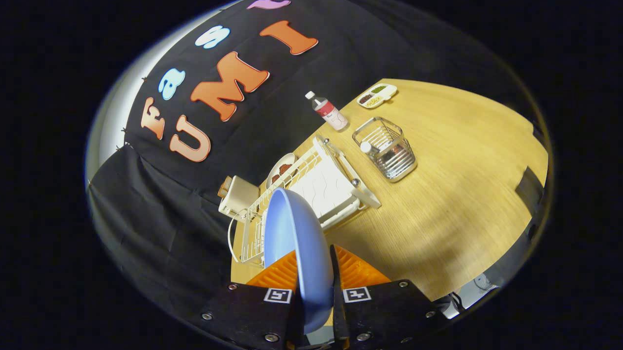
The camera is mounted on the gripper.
### What is the depth value of the white dish rack seen at (312,189)?
A: 455 mm
B: 945 mm
A

### Out of the small divided tray seen at (376,95) and the tabletop seen at (454,194), which is closer in?
A: the small divided tray
B: the tabletop
B

### Estimate depth: point (350,127).
A: 913 mm
B: 533 mm
C: 1564 mm
B

### Say how far the small divided tray seen at (376,95) is from the cream box-like appliance seen at (238,194).
A: 685 mm
B: 1049 mm
A

### The white dish rack seen at (312,189) is how far from point (431,172)?
A: 315 mm
B: 574 mm
A

### Depth to the cream box-like appliance seen at (238,194), please.
A: 590 mm
B: 856 mm
C: 407 mm
D: 1242 mm
A

### If I'm looking through this camera, how far away is the bottle seen at (327,111)?
A: 729 mm
B: 466 mm
B

